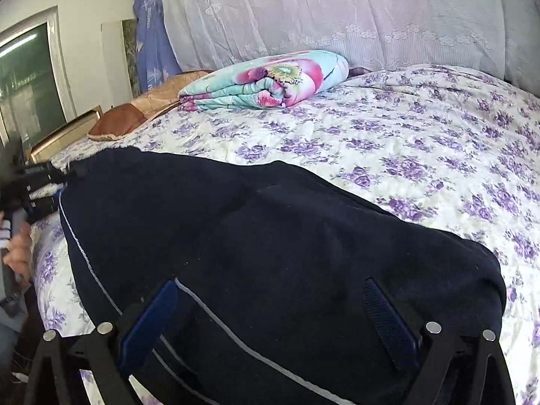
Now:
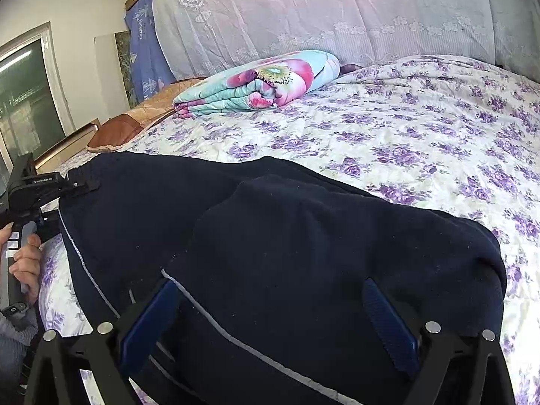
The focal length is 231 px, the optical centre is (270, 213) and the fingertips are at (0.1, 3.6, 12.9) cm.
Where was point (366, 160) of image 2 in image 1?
[376, 171]
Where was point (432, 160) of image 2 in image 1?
[439, 175]
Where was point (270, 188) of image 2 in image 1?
[287, 199]
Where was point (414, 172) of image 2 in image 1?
[422, 187]
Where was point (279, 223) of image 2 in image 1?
[298, 236]
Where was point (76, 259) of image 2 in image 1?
[78, 256]
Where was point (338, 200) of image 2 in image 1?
[356, 216]
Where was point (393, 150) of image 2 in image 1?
[402, 162]
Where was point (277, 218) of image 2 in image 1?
[295, 232]
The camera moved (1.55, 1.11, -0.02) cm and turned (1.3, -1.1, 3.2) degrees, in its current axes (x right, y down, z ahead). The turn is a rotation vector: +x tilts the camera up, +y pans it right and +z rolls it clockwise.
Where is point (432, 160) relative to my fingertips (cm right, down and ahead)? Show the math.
Same point in image 1: (439, 175)
Lens distortion: too large to triangulate
Depth ~ 23.6 cm
Right of the camera ~ 20.7 cm
Down from the camera ~ -6.8 cm
From the fingertips = (right, down, depth) - fingertips = (20.7, -6.8, 23.6) - (0.1, 3.6, 12.9) = (20.6, -10.4, 10.7) cm
Between the fingers? no
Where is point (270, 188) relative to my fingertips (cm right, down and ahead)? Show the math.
Same point in image 1: (287, 199)
Lens distortion: small
With the camera's turn undone = (287, 199) rotated by (-1.3, 1.1, -3.2) degrees = (291, 203)
Disparity in x = 291 - 270 = 21 px
Pixels from centre = 291 - 270 = 21 px
Depth = (focal length * move right - pixels from centre * move ahead) / disparity = (231 * 1.55 - 21 * (-0.02)) / 21 = (358.05 - (-0.42)) / 21 = 358.47 / 21 = 17.1 cm
Right of the camera = (x - centre x) * depth / focal length = (270 - 270) * 17.1 / 231 = 0.0 cm
Down from the camera = (y - centre y) * depth / focal length = (188 - 213) * 17.1 / 231 = -1.9 cm
From the fingertips = (right, down, depth) - fingertips = (0.0, -1.9, 17.1) - (0.1, 3.6, 12.9) = (-0.1, -5.5, 4.2) cm
Between the fingers? no
